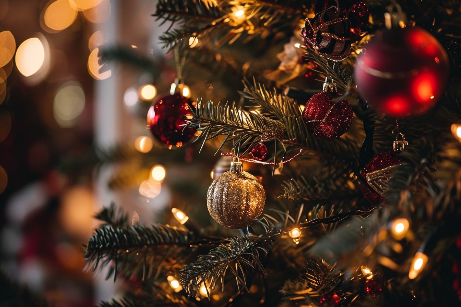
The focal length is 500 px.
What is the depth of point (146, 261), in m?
0.559
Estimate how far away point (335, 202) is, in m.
0.551
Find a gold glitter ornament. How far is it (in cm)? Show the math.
Position in the image: (235, 198)
Edge pixels: (229, 228), (241, 162)
Span in the image = √((241 - 229)² + (228 - 162)²) = 67 px
Physical span ≈ 6.7 cm
Distance from the camera = focal length × physical span / span in the image = 500 × 6.7 / 67 = 50.0 cm
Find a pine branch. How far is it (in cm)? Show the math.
Position in the image: (134, 248)
Edge pixels: (84, 255), (195, 238)
Span in the image = √((195 - 84)² + (255 - 238)²) = 112 px
Physical span ≈ 12.4 cm
Distance from the camera = focal length × physical span / span in the image = 500 × 12.4 / 112 = 55.4 cm
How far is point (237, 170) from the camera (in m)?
0.515
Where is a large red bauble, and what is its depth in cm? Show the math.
Position in the image: (402, 72)
Edge pixels: (357, 91), (445, 52)
Span in the image = √((445 - 357)² + (91 - 52)²) = 96 px
Physical span ≈ 7.4 cm
Distance from the camera = focal length × physical span / span in the image = 500 × 7.4 / 96 = 38.5 cm
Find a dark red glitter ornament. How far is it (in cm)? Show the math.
Position in the image: (170, 120)
Edge pixels: (167, 95), (174, 147)
Span in the image = √((174 - 167)² + (147 - 95)²) = 52 px
Physical span ≈ 6.5 cm
Distance from the camera = focal length × physical span / span in the image = 500 × 6.5 / 52 = 62.5 cm
